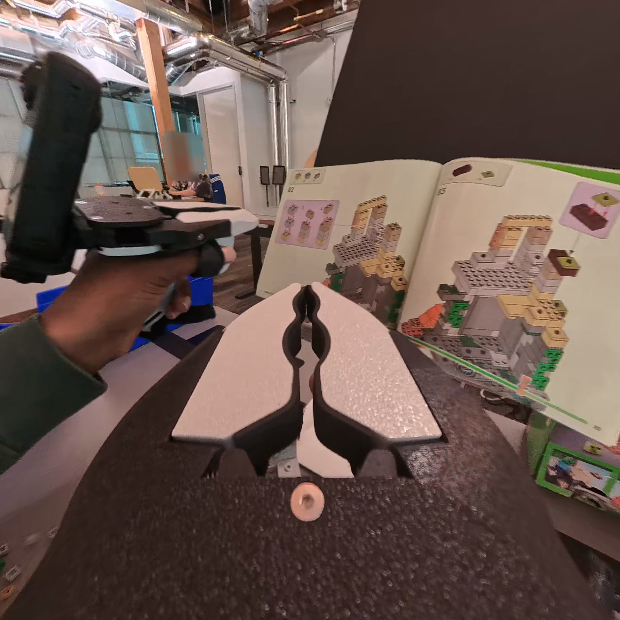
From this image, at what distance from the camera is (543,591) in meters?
0.041

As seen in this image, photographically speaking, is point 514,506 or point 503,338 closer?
point 514,506

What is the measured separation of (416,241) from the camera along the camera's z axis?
10.93 inches

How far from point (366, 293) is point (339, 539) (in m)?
0.259

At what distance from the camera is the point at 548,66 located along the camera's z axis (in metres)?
0.237

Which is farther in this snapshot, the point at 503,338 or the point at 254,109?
the point at 254,109

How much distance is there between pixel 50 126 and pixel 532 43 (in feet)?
1.227

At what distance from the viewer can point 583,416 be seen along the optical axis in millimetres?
201

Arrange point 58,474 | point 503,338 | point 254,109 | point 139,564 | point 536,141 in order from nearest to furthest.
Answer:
1. point 139,564
2. point 503,338
3. point 536,141
4. point 58,474
5. point 254,109

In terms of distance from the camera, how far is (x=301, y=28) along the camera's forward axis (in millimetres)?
3657

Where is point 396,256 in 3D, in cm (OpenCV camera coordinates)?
(8.8, -5.5, 28.2)

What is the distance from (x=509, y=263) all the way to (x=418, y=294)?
70 millimetres

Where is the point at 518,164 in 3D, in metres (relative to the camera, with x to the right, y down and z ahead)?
(0.169, -0.118, 0.226)

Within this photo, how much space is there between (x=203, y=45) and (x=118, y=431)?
192.63 inches

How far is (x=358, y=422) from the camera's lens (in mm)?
67

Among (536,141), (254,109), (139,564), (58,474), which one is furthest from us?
(254,109)

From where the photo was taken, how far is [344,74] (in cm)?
34.4

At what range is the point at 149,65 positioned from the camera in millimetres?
3582

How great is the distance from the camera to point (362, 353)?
0.286 ft

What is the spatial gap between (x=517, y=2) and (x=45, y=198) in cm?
41.6

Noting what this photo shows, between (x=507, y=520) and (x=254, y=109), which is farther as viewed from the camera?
(x=254, y=109)

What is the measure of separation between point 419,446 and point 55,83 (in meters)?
0.225

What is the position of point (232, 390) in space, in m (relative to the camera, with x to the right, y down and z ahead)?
(-0.020, 0.021, 0.075)
